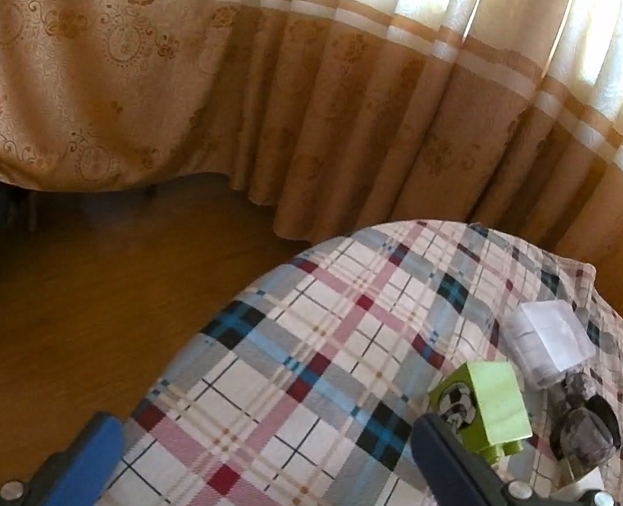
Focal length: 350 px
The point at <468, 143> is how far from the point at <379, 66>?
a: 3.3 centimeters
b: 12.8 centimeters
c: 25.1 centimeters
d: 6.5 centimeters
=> c
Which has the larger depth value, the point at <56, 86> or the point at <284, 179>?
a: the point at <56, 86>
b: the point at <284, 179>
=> b
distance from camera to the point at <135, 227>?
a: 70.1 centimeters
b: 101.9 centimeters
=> b
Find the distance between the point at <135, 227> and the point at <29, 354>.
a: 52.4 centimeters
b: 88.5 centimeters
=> a
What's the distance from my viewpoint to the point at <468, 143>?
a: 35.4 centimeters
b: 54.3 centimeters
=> b
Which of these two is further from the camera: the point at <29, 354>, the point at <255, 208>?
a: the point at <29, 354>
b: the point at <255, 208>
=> b
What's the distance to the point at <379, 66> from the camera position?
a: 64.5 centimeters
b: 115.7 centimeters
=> a
